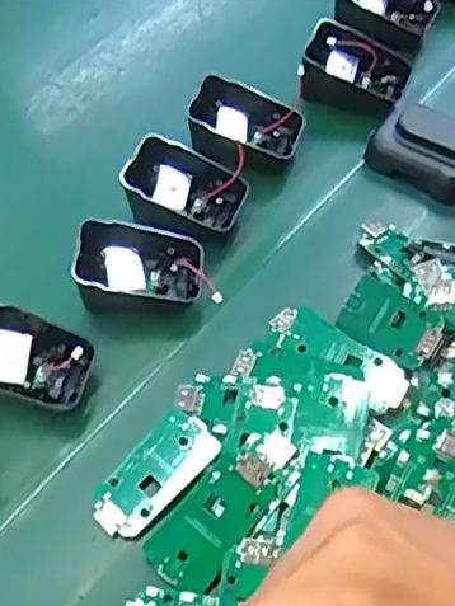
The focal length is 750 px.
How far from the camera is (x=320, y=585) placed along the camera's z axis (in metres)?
0.230

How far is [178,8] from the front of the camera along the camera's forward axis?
572 mm

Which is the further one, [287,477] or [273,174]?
[273,174]

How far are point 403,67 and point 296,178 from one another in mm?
111

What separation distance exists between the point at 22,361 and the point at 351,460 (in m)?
0.171

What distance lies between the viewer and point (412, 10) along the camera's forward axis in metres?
0.523

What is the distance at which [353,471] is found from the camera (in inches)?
13.06

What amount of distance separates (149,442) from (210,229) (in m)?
0.135

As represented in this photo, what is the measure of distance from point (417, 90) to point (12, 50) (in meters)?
0.448

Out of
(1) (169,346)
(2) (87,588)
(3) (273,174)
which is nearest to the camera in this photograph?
(2) (87,588)

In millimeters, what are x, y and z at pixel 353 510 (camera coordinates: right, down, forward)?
(40, 67, 252)

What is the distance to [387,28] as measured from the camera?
51.6cm

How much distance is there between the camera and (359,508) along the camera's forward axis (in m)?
0.251

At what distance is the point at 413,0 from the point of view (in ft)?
1.730

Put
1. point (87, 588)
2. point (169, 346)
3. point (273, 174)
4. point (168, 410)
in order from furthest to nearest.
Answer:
point (273, 174), point (169, 346), point (168, 410), point (87, 588)

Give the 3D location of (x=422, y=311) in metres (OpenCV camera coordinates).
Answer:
(0.092, 0.004, 0.367)

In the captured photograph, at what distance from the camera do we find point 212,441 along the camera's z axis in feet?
1.174

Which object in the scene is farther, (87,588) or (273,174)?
(273,174)

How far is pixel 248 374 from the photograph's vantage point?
37.7 centimetres

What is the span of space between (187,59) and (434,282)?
0.274 metres

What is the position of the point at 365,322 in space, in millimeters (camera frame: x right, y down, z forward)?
(68, 9, 386)

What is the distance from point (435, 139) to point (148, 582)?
285mm

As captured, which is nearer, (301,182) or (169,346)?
(169,346)
